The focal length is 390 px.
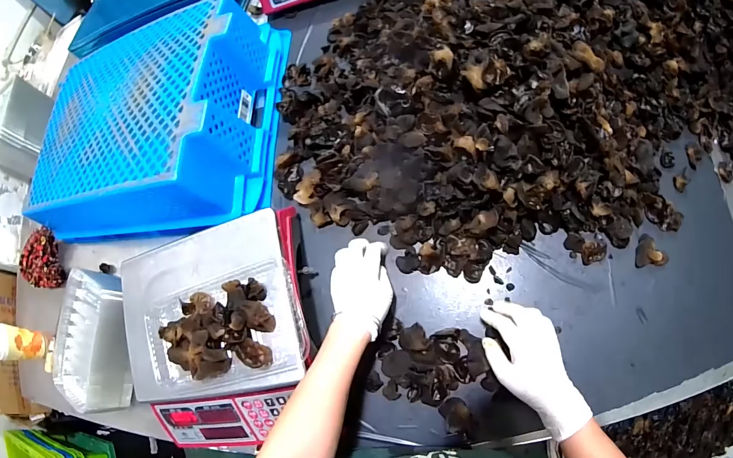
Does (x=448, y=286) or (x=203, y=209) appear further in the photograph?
(x=203, y=209)

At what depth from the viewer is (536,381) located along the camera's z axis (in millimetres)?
373

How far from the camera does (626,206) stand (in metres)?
0.44

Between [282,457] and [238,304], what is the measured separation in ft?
0.60

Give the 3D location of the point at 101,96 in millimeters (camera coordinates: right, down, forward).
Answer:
(-506, -246, 576)

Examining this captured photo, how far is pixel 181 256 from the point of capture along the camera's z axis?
49.8 centimetres

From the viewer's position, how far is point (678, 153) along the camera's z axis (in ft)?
1.48

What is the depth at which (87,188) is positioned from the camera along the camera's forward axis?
1.700 ft

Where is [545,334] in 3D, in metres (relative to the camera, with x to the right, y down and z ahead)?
(0.206, 0.124, 0.404)

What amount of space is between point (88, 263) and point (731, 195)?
1235mm

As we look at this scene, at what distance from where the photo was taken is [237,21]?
547 mm

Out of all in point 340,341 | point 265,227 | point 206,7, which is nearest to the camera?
point 340,341

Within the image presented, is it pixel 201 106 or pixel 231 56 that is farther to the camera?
pixel 231 56

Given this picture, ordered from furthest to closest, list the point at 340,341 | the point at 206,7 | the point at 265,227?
the point at 206,7
the point at 265,227
the point at 340,341

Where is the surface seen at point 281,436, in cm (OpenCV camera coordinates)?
(-9.1, 21.2, 35.0)

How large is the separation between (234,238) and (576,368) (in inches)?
18.86

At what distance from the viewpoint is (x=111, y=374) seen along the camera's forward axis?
0.52 m

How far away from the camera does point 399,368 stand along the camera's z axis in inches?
18.04

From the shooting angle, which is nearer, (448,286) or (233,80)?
(448,286)

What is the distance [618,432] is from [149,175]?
107.4 cm

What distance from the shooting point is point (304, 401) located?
0.38 meters

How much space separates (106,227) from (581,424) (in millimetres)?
847

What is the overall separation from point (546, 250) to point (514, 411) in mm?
222
